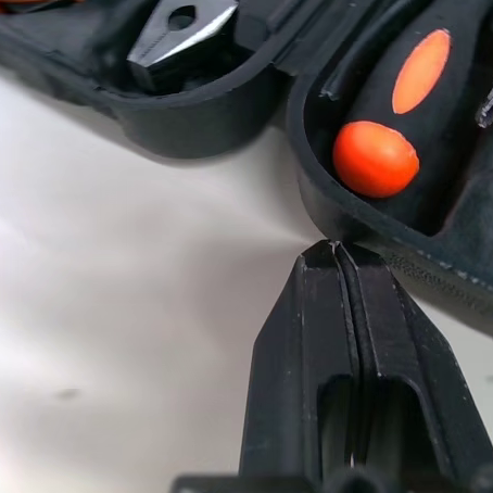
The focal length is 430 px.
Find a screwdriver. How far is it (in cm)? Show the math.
Pixel: (405, 104)
Endpoints: (381, 58), (459, 98)
Size in pixels = √((459 − 381)² + (98 − 58)²) = 88 px
Physical size ≈ 2.3 cm
Distance = focal length × physical size ÷ size in pixels = 430 × 2.3 ÷ 88 = 11.2 cm
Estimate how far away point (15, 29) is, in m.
0.106
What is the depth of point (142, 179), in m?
0.117
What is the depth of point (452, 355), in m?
0.066
